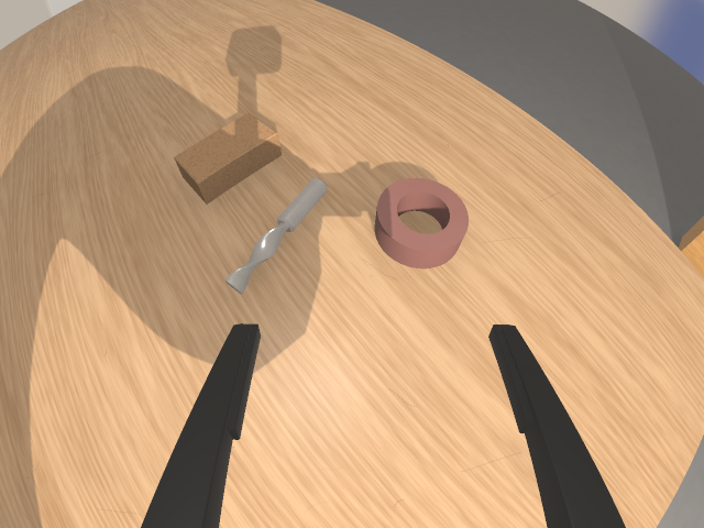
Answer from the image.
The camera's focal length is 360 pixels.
Taking pixel 560,407 as the reference, how far behind it is pixel 628,125 in depth?

129.9 centimeters

Let me know whether the box at 228,156 is farther from the camera than 10 centimeters.

Yes

From the camera, how far is pixel 382,155?

25.8 centimeters

What is the true 3D distance from pixel 246,415 to the box at 228,156?

16.2 centimeters

Can you tell how far pixel 246,415 is from the camera?

16.4 centimeters

Estimate how far from the lens pixel 39,193 is.

24.2 centimeters

what is distance of pixel 316,259 to the camera

21.1 centimeters

I need the actual distance from pixel 560,407 to pixel 382,155, not the on-screen one.

21.9 centimeters

